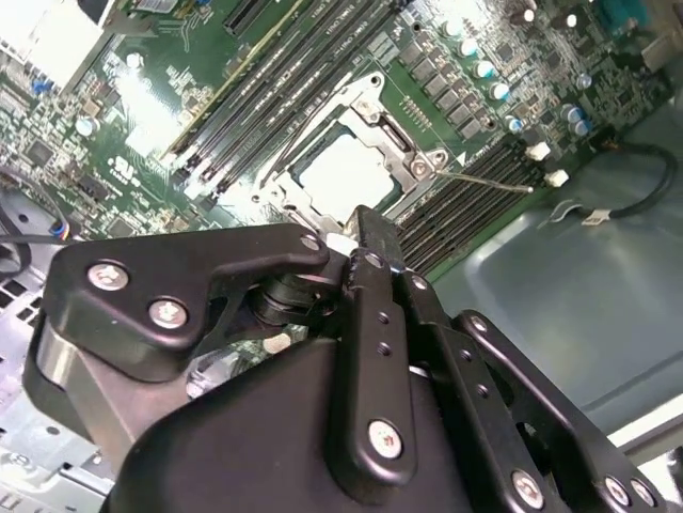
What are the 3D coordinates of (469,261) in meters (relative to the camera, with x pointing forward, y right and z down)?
(0.273, 0.084, 0.005)

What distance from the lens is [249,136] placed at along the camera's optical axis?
23.4cm

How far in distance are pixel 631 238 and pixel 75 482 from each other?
32.1 cm

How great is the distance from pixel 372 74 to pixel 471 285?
13.5 centimetres

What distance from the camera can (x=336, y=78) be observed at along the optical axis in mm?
224

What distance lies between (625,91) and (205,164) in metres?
0.24

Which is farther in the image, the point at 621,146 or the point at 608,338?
the point at 621,146

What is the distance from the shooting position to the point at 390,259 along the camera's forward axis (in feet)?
0.46

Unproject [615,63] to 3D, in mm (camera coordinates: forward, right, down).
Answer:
(225, 149, -103)

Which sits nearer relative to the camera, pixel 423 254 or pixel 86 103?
pixel 86 103

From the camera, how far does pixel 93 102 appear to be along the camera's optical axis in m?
0.22

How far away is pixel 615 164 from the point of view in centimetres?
23.3

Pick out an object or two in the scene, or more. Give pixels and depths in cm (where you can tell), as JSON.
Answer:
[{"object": "thin wire lever", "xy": [485, 180]}, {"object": "cpu", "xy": [348, 170], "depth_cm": 23.9}]

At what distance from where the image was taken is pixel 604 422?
14.6 centimetres

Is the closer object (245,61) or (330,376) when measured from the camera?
(330,376)

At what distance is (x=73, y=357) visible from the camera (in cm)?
6.9

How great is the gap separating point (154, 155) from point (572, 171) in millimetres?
246

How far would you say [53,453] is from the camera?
0.23m
